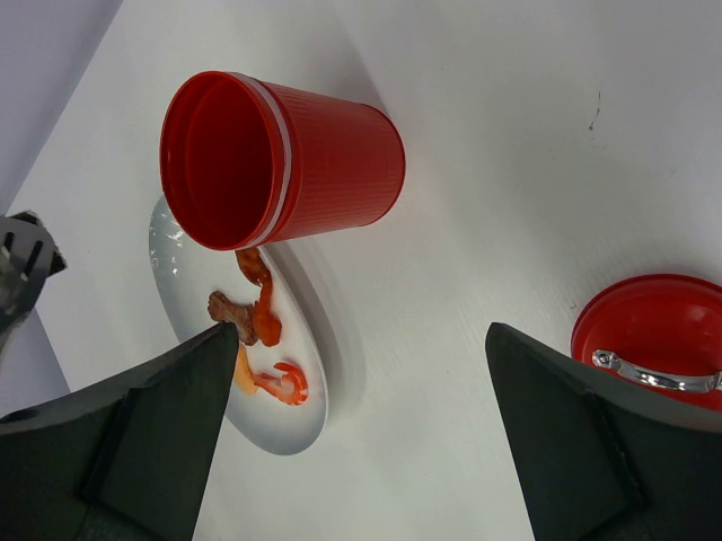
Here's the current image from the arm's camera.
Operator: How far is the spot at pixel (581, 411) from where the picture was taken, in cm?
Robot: Maybe 8.6 cm.
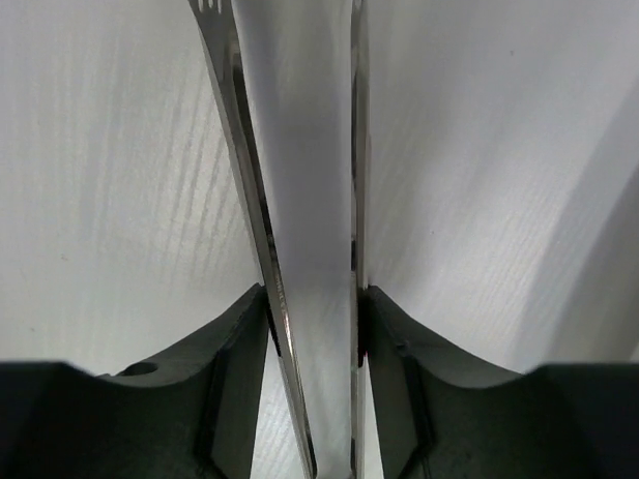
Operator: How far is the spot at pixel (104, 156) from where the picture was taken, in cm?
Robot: Maybe 13.1 cm.
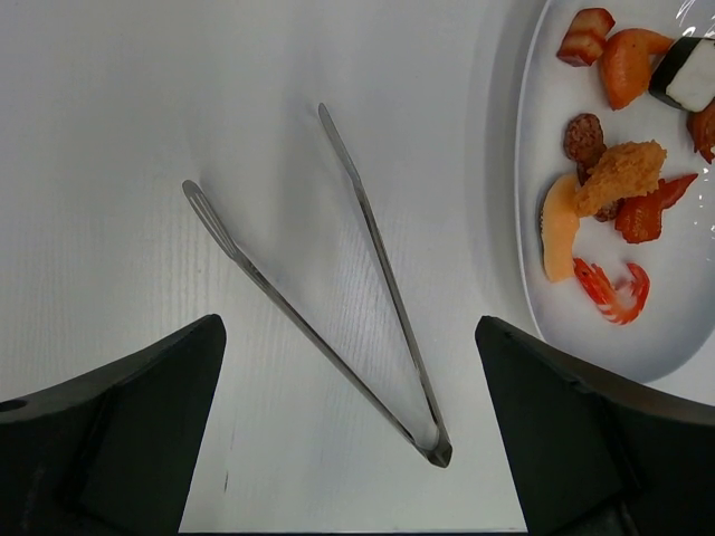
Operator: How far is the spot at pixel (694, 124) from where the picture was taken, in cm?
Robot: Maybe 31.9 cm.
